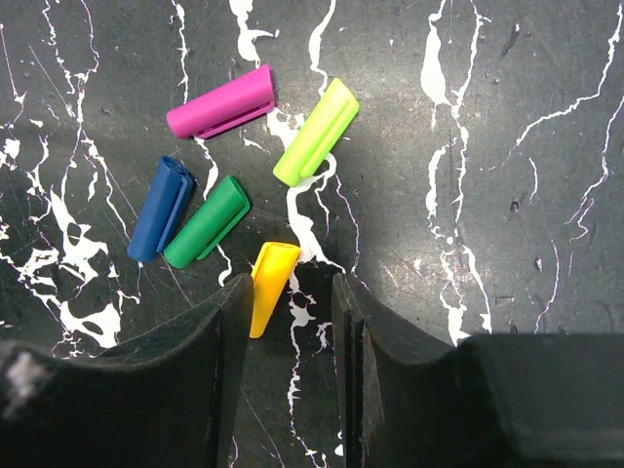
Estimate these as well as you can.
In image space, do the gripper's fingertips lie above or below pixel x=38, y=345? Above
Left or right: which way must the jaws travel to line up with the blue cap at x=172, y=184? left
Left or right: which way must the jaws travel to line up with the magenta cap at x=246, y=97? left
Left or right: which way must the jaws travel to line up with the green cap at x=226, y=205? left
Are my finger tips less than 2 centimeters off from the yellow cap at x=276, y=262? Yes
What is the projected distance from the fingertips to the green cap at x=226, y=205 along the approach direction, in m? 0.019
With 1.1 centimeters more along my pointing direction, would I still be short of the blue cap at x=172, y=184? Yes
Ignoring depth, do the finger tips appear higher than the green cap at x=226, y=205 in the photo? No
